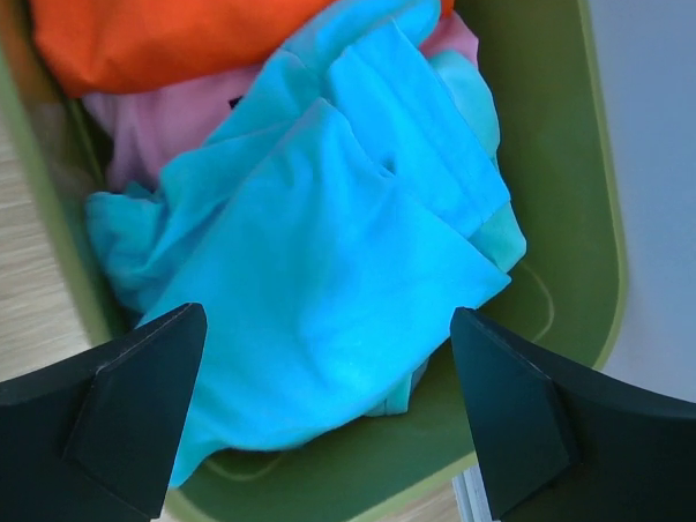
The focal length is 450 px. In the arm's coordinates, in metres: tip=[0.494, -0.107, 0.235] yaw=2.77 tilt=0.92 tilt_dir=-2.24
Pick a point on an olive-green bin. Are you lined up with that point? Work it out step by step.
Olive-green bin: at (327, 487)
Spot straight below the gripper: (289, 301)
Error right in the image ≈ 0.027 m
Error up in the image ≈ -0.098 m
Image right, in the arm's axes = (cos(yaw), sin(yaw)) = (cos(2.77), sin(2.77)) = (-0.932, 0.363)
Image up, in the arm's axes = (-sin(yaw), cos(yaw)) = (-0.363, -0.932)
Move = error right × image right + error up × image up = 0.027 × (-0.932, 0.363) + (-0.098) × (-0.363, -0.932) = (0.010, 0.101) m
Goal = tip + move = (0.494, -0.107) + (0.010, 0.101) = (0.504, -0.006) m
Length of the move = √(0.010² + 0.101²) = 0.101 m
Lined up (within 0.02 m)? 0.101 ≥ 0.02, so no
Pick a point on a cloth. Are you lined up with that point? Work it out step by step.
Cloth: at (320, 220)
Spot straight below the gripper: (289, 301)
Error right in the image ≈ 0.010 m
Error up in the image ≈ 0.034 m
Image right, in the arm's axes = (cos(yaw), sin(yaw)) = (cos(2.77), sin(2.77)) = (-0.932, 0.363)
Image up, in the arm's axes = (-sin(yaw), cos(yaw)) = (-0.363, -0.932)
Move = error right × image right + error up × image up = 0.010 × (-0.932, 0.363) + 0.034 × (-0.363, -0.932) = (-0.022, -0.028) m
Goal = tip + move = (0.494, -0.107) + (-0.022, -0.028) = (0.472, -0.135) m
Length of the move = √((-0.022)² + (-0.028)²) = 0.036 m
Lined up (within 0.02 m)? 0.036 ≥ 0.02, so no
